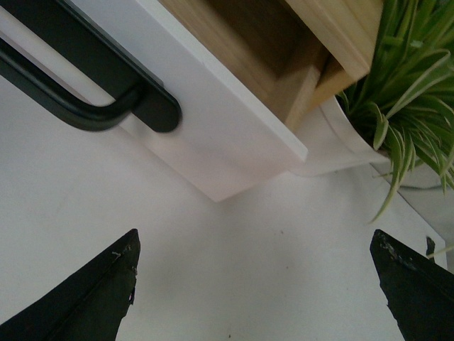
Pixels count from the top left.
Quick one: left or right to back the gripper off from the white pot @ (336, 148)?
left
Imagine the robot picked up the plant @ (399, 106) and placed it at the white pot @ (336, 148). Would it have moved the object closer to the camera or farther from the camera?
farther
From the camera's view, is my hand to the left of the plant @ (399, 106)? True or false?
True.
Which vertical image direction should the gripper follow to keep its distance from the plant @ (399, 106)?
down
